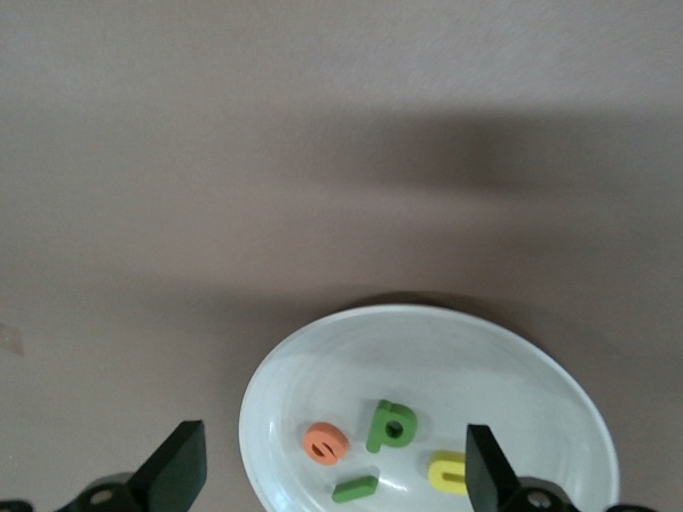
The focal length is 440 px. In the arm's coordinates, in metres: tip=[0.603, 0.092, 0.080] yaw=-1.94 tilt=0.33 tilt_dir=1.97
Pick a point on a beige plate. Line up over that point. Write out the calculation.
Beige plate: pixel (458, 356)
Spot straight below the gripper: (381, 339)
Error right in the image ≈ 0.041 m
Error up in the image ≈ -0.006 m
Image right, in the arm's axes = (cos(yaw), sin(yaw)) = (cos(-1.94), sin(-1.94)) = (-0.361, -0.933)
Image up, in the arm's axes = (-sin(yaw), cos(yaw)) = (0.933, -0.361)
Move = error right * image right + error up * image up = 0.041 * (-0.361, -0.933) + (-0.006) * (0.933, -0.361) = (-0.020, -0.036) m
Target = tip + move = (0.603, 0.092) + (-0.020, -0.036) = (0.583, 0.056) m
Length of the move = sqrt((-0.020)^2 + (-0.036)^2) = 0.041 m
Already lined up (within 0.02 m)? 0.041 >= 0.02, so no
